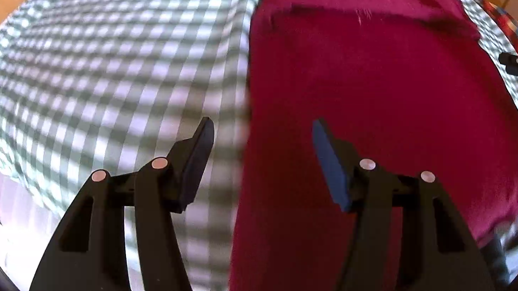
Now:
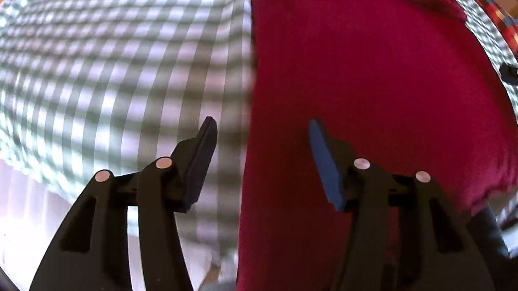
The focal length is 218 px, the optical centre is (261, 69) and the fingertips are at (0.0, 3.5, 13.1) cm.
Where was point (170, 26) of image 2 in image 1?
[163, 64]
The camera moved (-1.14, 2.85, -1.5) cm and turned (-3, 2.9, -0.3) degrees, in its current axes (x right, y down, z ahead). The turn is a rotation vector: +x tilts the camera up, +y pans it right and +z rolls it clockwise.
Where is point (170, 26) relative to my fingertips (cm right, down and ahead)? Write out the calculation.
Same point in image 1: (163, 64)
Lens distortion: too large to triangulate
Depth by eye: about 20.4 cm
Right of the camera: about -9.2 cm
Down from the camera: about -4.4 cm
From the fingertips = (right, down, depth) - fingertips = (-9.2, -4.4, 20.4) - (0.0, 3.5, 13.1) = (-9.2, -7.9, 7.3) cm
Is that point where the fingertips would close? no
